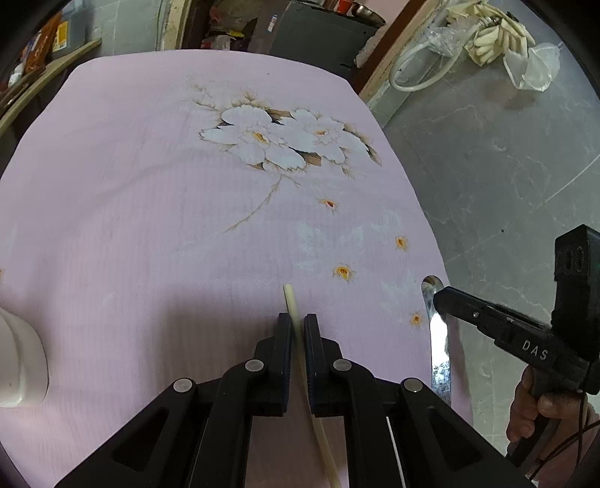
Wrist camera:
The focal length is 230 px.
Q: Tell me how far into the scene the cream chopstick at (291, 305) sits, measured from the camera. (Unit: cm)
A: 12.6 cm
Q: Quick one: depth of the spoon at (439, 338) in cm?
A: 15.9 cm
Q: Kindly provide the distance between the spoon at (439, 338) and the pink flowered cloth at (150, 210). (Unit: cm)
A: 23.3 cm
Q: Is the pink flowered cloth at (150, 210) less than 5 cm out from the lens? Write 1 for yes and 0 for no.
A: 0
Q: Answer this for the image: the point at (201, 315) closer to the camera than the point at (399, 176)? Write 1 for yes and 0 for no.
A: 1
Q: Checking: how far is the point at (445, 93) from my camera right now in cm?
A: 47.9 cm
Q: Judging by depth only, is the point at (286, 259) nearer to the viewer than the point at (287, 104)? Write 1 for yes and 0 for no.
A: 1
